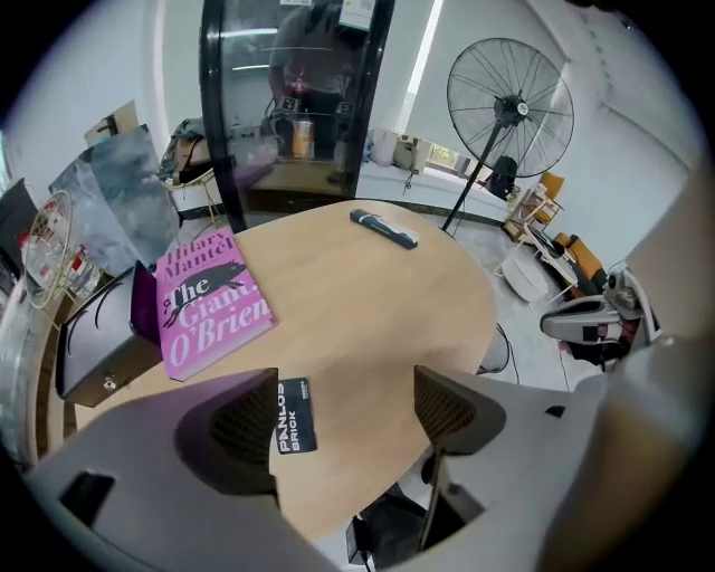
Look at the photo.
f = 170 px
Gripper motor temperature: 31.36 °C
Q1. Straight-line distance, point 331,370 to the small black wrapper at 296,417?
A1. Around 2.8 inches

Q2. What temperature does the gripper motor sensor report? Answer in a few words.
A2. 31.36 °C

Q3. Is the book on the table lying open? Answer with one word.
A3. No

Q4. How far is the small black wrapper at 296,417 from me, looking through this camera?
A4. Around 6.4 inches

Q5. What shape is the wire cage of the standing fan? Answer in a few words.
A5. Round

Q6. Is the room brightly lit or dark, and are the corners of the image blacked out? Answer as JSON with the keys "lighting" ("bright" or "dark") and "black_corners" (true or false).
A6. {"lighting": "bright", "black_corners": true}

